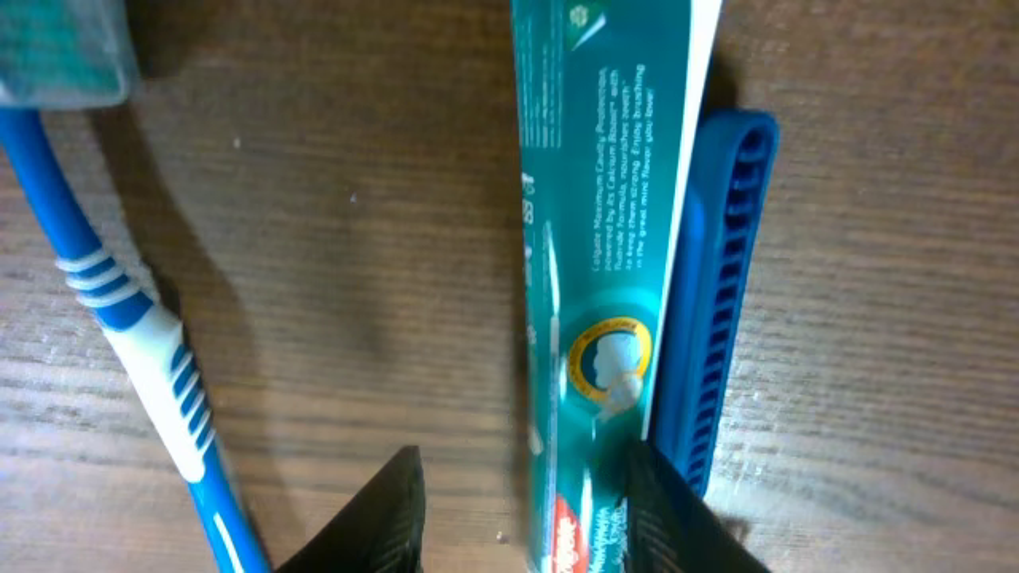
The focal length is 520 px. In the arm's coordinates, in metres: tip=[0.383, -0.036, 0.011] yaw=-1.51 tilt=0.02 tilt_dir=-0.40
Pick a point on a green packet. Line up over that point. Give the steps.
Green packet: pixel (613, 54)
Spot straight below the gripper: (504, 409)
Offset right in the image: about 0.012 m
Offset up in the image: about 0.070 m
Image right, in the arm's axes = (cos(yaw), sin(yaw)) = (cos(-1.51), sin(-1.51)) = (0.061, -0.998)
Image up, in the arm's axes = (-sin(yaw), cos(yaw)) = (0.998, 0.061)
Move = offset right * image right + offset up * image up = 0.012 * (0.061, -0.998) + 0.070 * (0.998, 0.061) = (0.071, -0.008) m
New position = tip + move = (0.383, -0.036) + (0.071, -0.008) = (0.454, -0.044) m
Length of the move = sqrt(0.071^2 + (-0.008)^2) = 0.071 m
Lined up to begin with (within 0.02 m)? 0.071 >= 0.02, so no
